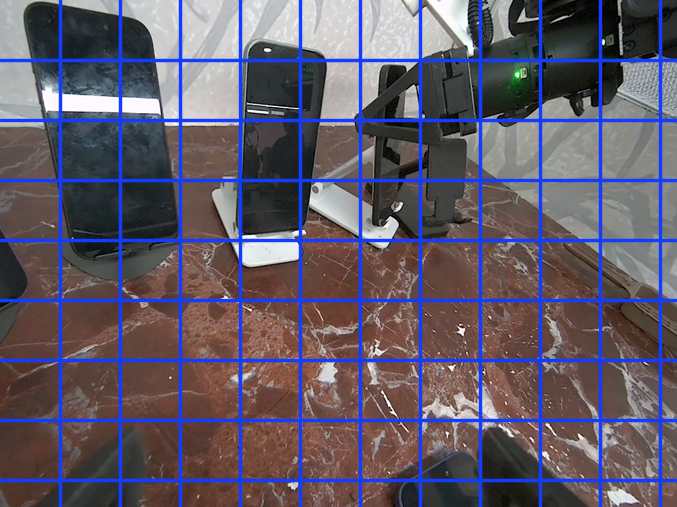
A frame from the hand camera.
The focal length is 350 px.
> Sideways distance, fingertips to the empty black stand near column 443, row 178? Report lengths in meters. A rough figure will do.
Just about 0.16 metres right.
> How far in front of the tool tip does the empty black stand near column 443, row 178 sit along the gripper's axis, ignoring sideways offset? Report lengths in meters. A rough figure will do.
0.35 metres or so.
